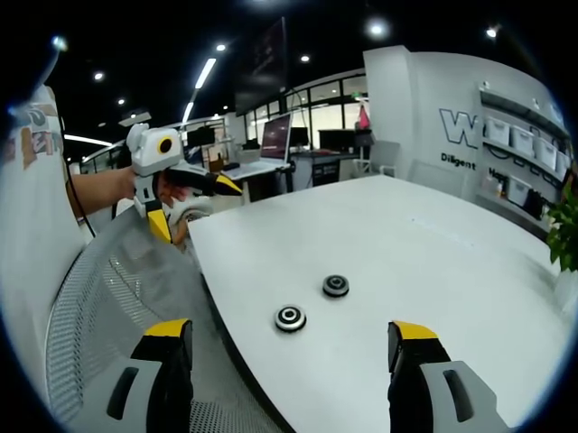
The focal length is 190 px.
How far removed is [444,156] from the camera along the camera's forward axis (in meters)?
1.502

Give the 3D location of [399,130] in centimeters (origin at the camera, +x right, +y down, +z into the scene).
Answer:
(129.8, -118.1, 180.0)

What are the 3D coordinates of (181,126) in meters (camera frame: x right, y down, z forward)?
(-2.720, -2.546, 3.700)

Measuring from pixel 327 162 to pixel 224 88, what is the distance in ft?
9.778

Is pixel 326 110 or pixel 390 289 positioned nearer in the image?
pixel 390 289

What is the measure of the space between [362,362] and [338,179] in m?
2.290

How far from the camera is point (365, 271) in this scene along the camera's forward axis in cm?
33.5

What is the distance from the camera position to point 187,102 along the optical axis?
312.0cm

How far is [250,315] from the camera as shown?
0.860 feet

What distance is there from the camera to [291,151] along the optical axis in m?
2.566

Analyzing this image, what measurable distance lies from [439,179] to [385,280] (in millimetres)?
1072

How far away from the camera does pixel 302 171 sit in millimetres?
2165

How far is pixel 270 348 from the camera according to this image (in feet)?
0.691

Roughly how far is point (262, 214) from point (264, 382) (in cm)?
49.4

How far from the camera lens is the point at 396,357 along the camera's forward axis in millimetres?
67

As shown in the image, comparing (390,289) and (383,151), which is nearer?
(390,289)

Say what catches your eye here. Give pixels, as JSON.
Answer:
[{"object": "wall lettering", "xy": [462, 144]}]

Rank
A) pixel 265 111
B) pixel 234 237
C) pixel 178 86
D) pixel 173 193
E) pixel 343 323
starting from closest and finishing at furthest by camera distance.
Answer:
pixel 343 323 → pixel 173 193 → pixel 234 237 → pixel 178 86 → pixel 265 111
